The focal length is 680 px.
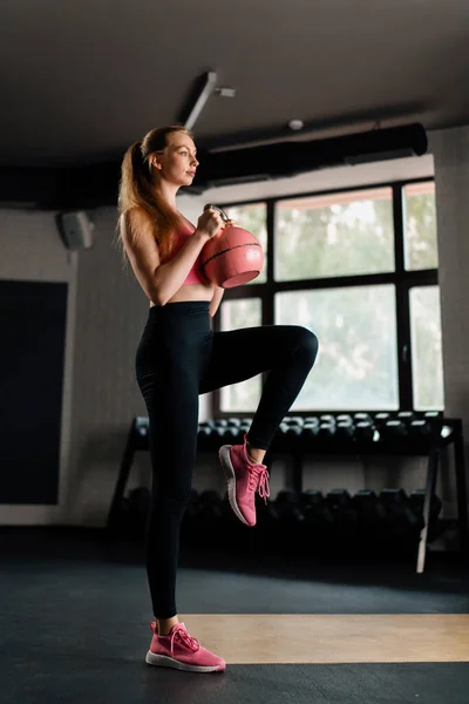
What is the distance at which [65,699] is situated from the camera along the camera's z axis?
4.91ft

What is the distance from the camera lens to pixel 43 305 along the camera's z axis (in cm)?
576

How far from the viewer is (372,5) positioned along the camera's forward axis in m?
3.52

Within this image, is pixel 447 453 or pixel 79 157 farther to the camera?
pixel 79 157

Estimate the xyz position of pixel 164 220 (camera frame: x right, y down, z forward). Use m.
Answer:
(-0.19, -0.36, 1.84)

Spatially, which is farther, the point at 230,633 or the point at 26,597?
the point at 26,597

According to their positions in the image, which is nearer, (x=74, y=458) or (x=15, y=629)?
(x=15, y=629)

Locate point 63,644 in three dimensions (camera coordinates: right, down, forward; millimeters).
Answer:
(-508, 871, 2029)

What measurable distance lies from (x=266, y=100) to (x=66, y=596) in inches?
129

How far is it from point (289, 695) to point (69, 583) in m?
1.86

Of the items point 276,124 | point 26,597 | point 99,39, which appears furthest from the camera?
point 276,124

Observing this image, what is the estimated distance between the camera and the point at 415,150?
4.38 meters

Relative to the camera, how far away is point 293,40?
12.5ft

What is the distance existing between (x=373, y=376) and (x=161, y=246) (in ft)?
11.8

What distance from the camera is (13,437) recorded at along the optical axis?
5.57 metres

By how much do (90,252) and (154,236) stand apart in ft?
13.7

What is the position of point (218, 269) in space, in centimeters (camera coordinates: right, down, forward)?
(-4, -22, 177)

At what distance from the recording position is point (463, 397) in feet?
14.7

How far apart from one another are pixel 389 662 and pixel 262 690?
42cm

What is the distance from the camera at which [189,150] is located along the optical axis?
1894mm

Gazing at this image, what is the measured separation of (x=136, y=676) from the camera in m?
1.70

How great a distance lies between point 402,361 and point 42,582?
9.83ft

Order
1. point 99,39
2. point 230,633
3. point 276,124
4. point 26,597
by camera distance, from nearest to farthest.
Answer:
point 230,633
point 26,597
point 99,39
point 276,124
